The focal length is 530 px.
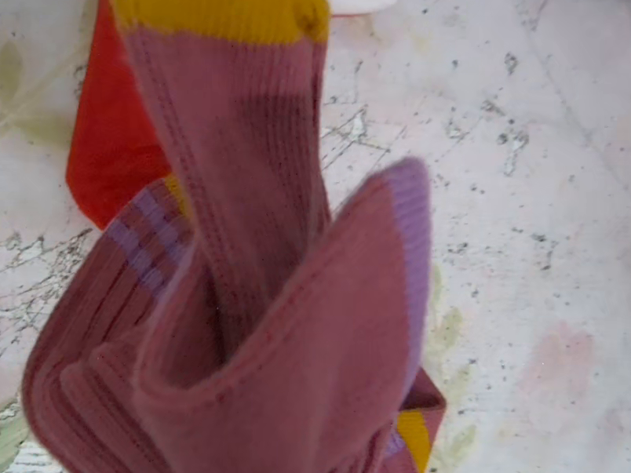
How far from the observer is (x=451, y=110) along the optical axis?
0.296 metres

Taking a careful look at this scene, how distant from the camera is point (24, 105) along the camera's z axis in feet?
0.721

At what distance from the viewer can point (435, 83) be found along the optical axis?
0.955 feet

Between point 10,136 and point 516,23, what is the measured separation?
0.269 m

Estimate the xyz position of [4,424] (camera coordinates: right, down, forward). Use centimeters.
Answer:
(-14.3, 8.0, 23.1)

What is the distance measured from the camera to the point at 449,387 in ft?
1.036

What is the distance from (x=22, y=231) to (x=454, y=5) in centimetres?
24.3

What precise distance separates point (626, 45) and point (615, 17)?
0.056 ft

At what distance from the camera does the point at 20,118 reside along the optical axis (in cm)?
22.0

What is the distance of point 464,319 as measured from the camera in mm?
315

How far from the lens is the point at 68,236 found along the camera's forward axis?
23.2cm

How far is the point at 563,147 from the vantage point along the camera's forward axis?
326 millimetres

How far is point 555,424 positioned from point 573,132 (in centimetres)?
16.9

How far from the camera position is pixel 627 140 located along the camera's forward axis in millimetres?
343

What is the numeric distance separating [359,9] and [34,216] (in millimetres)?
172

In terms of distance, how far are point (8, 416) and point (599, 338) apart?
1.115 feet

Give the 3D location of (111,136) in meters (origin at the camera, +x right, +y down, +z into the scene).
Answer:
(-0.092, -0.042, 0.227)

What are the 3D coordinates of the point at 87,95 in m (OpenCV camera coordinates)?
(-0.101, -0.058, 0.223)
